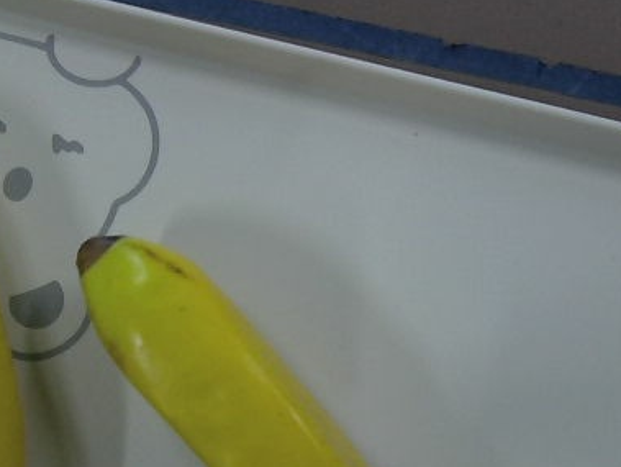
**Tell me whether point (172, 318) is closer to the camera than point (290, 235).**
Yes

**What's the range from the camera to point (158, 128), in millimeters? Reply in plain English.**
Depth: 236 mm.

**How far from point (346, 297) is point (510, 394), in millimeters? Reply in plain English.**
The distance is about 54 mm.

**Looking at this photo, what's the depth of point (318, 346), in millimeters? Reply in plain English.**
Depth: 226 mm.

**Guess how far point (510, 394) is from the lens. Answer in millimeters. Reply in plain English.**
Maybe 223 mm.

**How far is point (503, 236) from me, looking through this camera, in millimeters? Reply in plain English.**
Approximately 228 mm.

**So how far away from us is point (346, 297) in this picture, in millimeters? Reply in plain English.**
That's 227 mm.

